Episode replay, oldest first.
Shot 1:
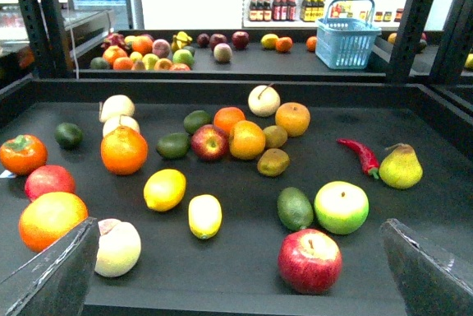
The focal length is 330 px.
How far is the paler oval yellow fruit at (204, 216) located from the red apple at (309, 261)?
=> approx. 18.2 cm
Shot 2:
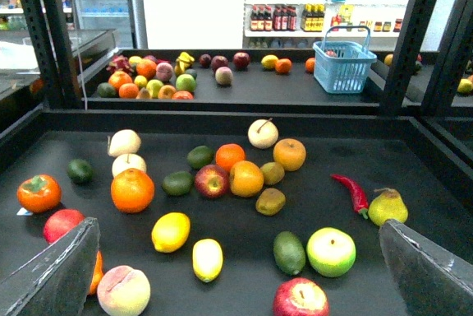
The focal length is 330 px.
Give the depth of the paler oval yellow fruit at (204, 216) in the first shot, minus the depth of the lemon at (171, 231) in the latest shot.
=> -9.0 cm
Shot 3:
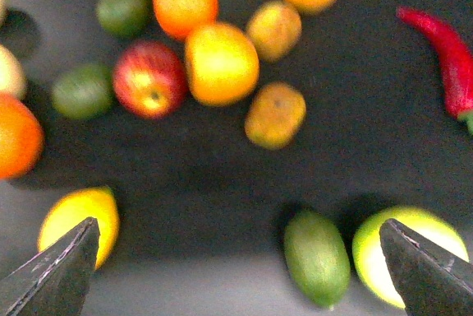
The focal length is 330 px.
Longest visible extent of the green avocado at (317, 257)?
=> approx. 7.8 cm
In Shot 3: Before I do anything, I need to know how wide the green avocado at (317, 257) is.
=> approx. 4.8 cm
